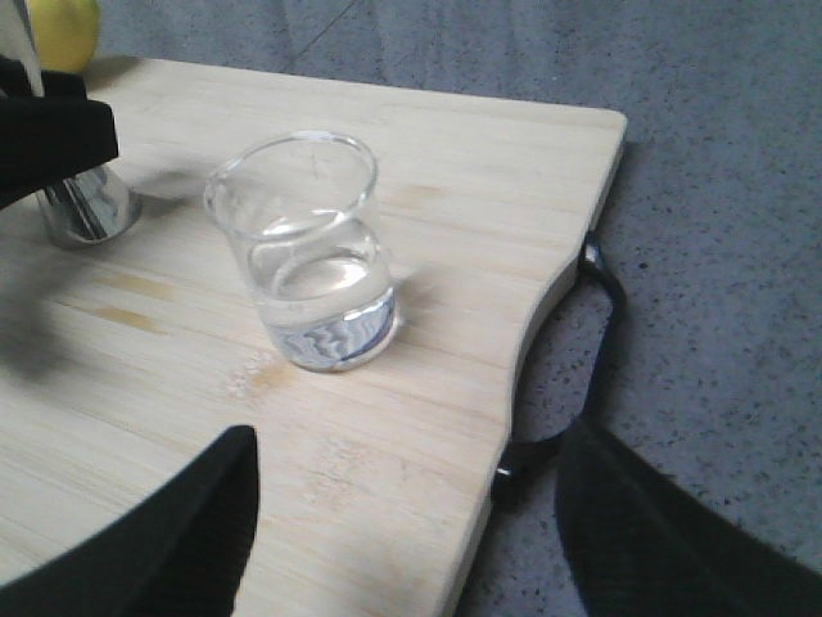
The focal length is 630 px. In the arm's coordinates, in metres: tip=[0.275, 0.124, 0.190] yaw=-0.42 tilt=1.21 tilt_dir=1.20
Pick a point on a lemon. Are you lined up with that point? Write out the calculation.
Lemon: pixel (64, 25)
Spot straight below the gripper: (449, 585)
Offset right in the picture ≈ -0.186 m
Offset up in the picture ≈ 0.293 m
Picture right, in the arm's axes = (cos(yaw), sin(yaw)) = (cos(-0.42), sin(-0.42)) = (0.913, -0.408)
Picture up, in the arm's axes = (-sin(yaw), cos(yaw)) = (0.408, 0.913)
Move = offset right × picture right + offset up × picture up = -0.186 × (0.913, -0.408) + 0.293 × (0.408, 0.913) = (-0.050, 0.343) m
Target = tip + move = (0.275, 0.124) + (-0.050, 0.343) = (0.225, 0.467) m
Length of the move = √((-0.050)² + 0.343²) = 0.347 m
Lined up (within 0.02 m)? 0.347 ≥ 0.02, so no
